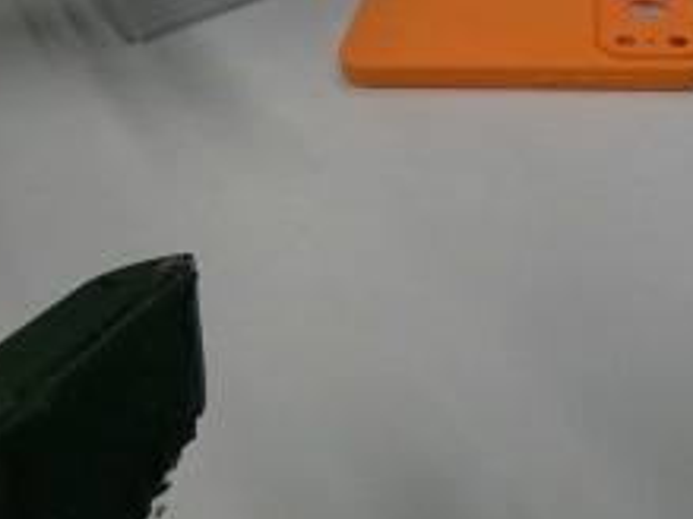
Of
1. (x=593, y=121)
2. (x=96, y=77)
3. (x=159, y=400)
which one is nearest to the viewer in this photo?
(x=159, y=400)

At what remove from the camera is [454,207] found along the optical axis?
0.764 feet

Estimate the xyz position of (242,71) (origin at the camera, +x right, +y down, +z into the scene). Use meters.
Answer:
(-0.046, -0.085, 0.317)

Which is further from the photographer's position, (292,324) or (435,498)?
(292,324)

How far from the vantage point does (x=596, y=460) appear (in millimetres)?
164

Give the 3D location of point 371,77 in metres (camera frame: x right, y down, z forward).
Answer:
(0.011, -0.075, 0.284)

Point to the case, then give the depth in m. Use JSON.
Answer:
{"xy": [526, 33], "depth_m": 0.272}

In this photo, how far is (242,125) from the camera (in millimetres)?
290

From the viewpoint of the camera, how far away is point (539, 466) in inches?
6.56

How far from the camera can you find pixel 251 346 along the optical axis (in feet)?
0.697

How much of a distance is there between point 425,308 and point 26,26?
295 millimetres

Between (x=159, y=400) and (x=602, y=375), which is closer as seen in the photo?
(x=159, y=400)

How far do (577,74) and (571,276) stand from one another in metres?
0.095

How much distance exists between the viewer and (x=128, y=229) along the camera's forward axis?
0.852 ft

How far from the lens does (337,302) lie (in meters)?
0.216

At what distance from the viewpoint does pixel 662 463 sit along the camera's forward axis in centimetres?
15.9

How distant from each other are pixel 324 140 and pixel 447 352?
0.367 feet

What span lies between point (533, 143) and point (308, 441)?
0.133m
